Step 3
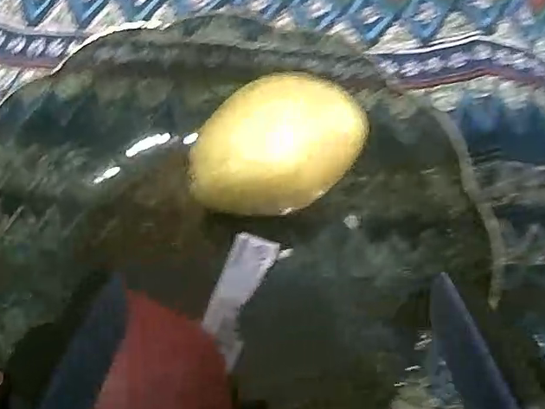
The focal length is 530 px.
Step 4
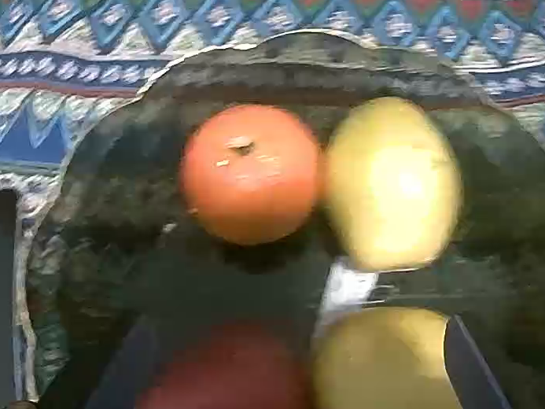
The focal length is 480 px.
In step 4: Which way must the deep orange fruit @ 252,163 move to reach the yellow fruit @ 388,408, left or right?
right
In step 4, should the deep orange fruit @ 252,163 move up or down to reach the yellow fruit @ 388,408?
down
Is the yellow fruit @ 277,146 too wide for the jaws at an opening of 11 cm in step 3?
No.
